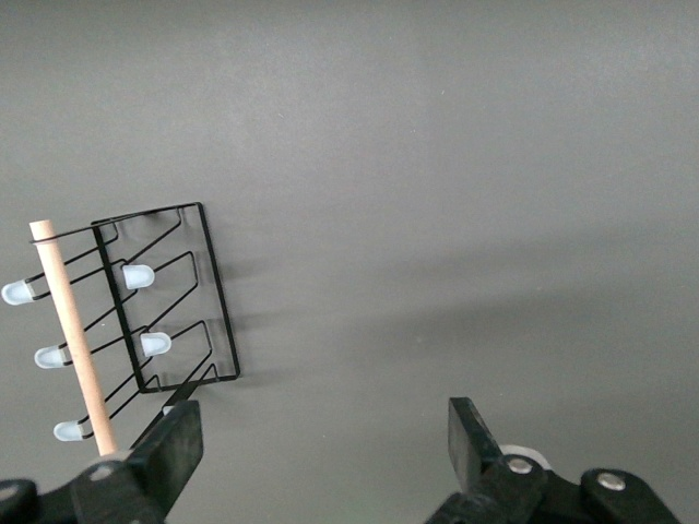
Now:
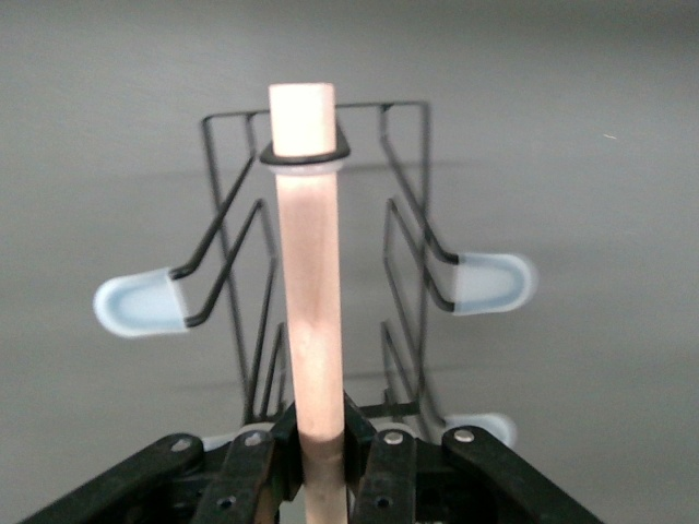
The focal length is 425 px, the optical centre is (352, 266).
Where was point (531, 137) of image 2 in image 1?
[683, 44]
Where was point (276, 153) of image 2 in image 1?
moved
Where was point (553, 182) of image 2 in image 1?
out of view
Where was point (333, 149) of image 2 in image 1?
moved
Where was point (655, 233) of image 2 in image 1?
out of view
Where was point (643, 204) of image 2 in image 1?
out of view
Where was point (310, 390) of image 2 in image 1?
moved
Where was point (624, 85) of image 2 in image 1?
out of view
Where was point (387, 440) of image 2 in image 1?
on the gripper
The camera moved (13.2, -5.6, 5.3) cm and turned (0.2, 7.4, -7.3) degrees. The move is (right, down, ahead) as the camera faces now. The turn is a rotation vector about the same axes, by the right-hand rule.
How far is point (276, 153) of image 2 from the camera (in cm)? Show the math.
Same point in image 1: it moved, so can't triangulate
Depth ≈ 10.7 cm
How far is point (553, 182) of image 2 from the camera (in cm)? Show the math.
Same point in image 1: out of view, so can't triangulate
Depth ≈ 45.0 cm
